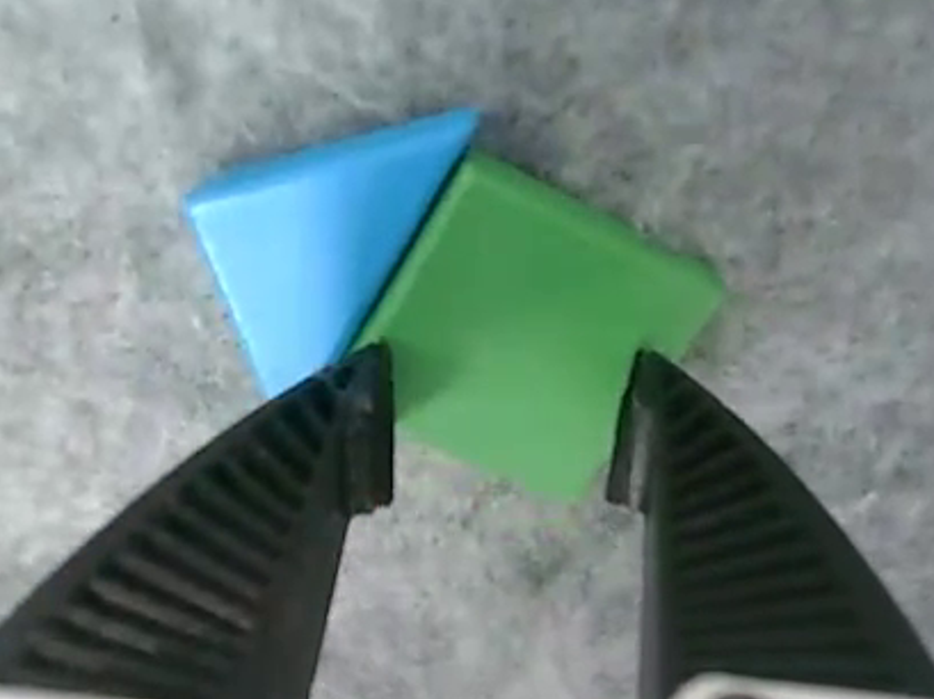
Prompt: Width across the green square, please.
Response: 2.9cm

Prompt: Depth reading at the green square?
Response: 11.7cm

